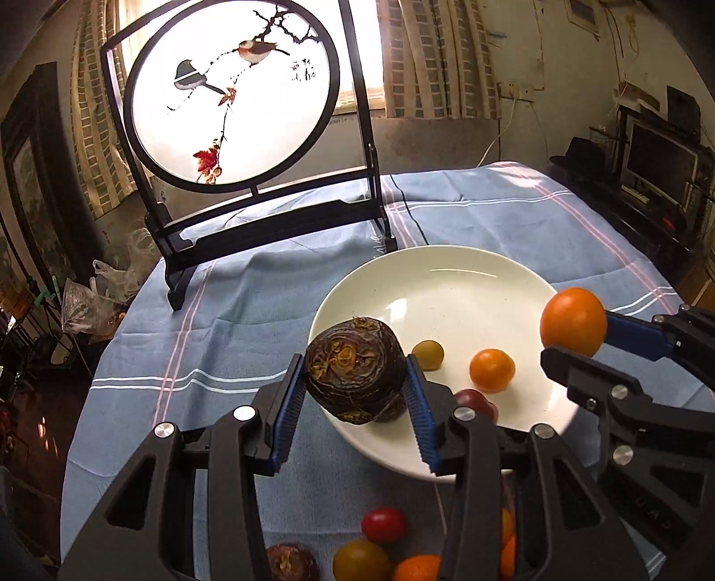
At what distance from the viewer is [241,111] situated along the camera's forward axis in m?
0.277

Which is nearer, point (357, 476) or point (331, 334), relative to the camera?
point (331, 334)

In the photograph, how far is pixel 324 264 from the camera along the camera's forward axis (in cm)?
38.4

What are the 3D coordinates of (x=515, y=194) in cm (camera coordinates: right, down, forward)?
(33.2, -20.5, 46.8)

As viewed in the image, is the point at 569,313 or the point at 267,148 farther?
the point at 267,148

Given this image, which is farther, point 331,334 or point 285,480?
point 285,480

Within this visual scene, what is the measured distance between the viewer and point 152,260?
0.892 metres

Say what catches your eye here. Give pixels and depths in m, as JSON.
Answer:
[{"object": "dark brown wrinkled round fruit", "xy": [355, 371], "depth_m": 0.102}]

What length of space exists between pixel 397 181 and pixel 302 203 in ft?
0.685

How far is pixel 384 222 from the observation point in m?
0.362

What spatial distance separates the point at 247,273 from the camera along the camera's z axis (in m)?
0.377

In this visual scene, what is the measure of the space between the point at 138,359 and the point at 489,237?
0.535 meters

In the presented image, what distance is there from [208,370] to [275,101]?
1.101ft

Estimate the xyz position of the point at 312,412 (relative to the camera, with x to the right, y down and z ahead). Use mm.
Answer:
(-36, 101, 218)

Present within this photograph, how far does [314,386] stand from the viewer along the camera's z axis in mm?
104

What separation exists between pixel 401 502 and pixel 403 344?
0.474 feet

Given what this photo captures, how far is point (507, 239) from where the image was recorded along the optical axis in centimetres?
36.3

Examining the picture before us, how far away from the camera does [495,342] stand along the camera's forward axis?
9.33 inches
